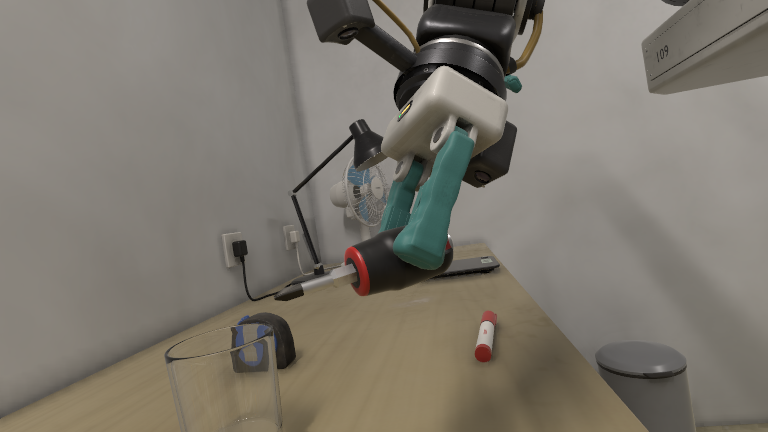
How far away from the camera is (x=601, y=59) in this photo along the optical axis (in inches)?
57.18

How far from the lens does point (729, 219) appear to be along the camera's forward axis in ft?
4.59

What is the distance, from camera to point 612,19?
1442mm

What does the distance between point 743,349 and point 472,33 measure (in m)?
1.79

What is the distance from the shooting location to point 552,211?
1.50m

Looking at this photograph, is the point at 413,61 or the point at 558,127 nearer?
the point at 413,61

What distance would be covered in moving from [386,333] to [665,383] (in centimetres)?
106.4

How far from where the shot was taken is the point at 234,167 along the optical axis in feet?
3.55

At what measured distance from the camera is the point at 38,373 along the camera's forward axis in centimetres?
51.9

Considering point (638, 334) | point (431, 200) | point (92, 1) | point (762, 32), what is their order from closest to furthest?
point (431, 200) → point (762, 32) → point (92, 1) → point (638, 334)

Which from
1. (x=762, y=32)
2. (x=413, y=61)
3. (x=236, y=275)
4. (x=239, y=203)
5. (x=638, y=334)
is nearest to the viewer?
(x=413, y=61)

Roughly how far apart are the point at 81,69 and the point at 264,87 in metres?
0.74

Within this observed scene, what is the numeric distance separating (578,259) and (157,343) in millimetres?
1378

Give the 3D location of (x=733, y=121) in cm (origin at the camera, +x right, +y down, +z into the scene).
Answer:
(122.7, -33.2, 138.8)

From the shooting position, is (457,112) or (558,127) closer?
(457,112)

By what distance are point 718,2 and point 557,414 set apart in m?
0.45

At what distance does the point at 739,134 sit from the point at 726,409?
0.98 meters

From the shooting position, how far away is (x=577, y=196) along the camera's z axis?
1480mm

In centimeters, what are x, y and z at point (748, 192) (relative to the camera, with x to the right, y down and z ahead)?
(127.9, -8.2, 138.7)

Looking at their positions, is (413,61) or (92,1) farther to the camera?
(92,1)

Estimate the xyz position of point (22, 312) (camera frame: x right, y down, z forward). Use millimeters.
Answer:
(-468, 125, 512)

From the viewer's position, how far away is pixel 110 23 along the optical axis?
0.73m

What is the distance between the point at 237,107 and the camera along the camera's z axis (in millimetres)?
1151
